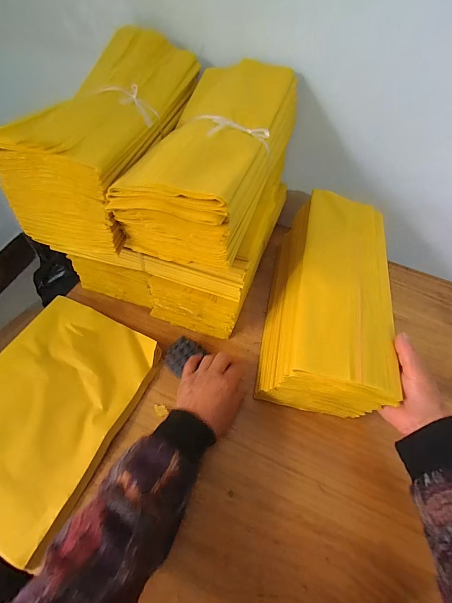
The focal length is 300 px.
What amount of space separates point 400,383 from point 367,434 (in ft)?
0.379

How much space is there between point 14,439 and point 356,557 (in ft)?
1.432

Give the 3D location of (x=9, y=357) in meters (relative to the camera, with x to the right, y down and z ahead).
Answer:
(-0.324, 0.084, 0.442)

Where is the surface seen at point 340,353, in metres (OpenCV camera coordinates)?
(0.132, 0.060, 0.352)

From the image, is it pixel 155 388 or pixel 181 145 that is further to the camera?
pixel 155 388

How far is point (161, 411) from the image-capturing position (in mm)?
424

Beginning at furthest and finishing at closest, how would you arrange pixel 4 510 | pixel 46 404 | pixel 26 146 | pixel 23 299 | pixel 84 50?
pixel 23 299 → pixel 84 50 → pixel 46 404 → pixel 4 510 → pixel 26 146

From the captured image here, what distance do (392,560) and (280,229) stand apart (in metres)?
0.540

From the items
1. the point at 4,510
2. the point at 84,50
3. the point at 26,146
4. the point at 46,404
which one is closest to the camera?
the point at 26,146

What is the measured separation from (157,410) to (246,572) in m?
0.210

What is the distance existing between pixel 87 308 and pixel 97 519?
315 millimetres

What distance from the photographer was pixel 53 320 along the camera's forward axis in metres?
0.481

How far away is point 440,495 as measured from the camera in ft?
0.970

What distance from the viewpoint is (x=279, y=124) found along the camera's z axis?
42.3 centimetres

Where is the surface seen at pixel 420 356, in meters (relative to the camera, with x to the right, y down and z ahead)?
(0.320, 0.091, 0.506)

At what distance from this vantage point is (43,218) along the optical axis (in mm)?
378

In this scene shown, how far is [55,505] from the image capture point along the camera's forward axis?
1.132 feet

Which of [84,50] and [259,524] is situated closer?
[259,524]

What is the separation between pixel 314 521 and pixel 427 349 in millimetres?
328

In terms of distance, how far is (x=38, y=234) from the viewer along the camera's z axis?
1.317ft

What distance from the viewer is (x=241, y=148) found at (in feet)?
1.105

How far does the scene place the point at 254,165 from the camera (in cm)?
35.4

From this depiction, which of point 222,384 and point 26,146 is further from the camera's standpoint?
point 222,384
